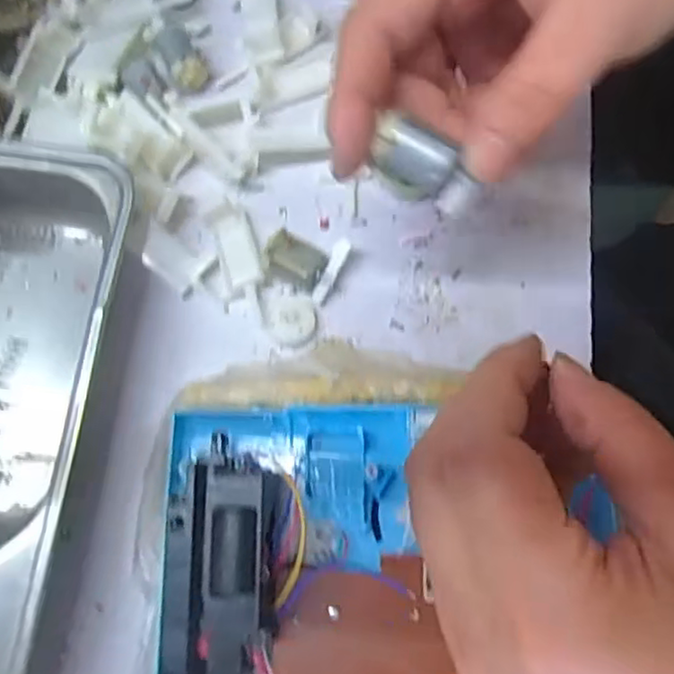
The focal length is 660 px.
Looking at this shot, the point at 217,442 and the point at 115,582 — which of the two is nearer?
the point at 217,442

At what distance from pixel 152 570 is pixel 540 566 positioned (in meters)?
0.163

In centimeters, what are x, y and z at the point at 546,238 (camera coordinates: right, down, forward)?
(9.5, -4.5, 30.0)

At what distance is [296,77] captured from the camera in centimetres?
32.6

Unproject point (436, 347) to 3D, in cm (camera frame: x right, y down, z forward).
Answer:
(4.5, 0.5, 29.4)

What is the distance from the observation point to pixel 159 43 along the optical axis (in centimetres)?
32.3

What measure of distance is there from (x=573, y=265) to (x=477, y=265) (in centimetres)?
4.3

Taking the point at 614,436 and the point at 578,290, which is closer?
the point at 614,436

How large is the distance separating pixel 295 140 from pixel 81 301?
0.413ft

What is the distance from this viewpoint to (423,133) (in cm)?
19.4

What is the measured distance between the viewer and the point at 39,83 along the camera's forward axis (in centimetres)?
30.6

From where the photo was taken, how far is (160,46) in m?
0.324

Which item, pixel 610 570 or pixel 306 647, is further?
pixel 306 647

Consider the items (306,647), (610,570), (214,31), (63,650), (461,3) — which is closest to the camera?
(610,570)

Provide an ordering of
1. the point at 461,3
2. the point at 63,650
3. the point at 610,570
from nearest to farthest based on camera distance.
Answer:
1. the point at 610,570
2. the point at 461,3
3. the point at 63,650

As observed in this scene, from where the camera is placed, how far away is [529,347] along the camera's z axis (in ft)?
0.575

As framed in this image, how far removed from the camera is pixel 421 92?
209 mm

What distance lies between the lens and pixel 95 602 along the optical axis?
0.274 metres

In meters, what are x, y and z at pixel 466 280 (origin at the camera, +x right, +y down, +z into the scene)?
(0.059, -0.026, 0.301)

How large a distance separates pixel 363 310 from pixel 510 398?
14.6cm

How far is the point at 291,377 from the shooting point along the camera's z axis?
259 millimetres

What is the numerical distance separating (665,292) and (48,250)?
1.070 feet

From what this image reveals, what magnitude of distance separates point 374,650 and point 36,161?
23.7 centimetres
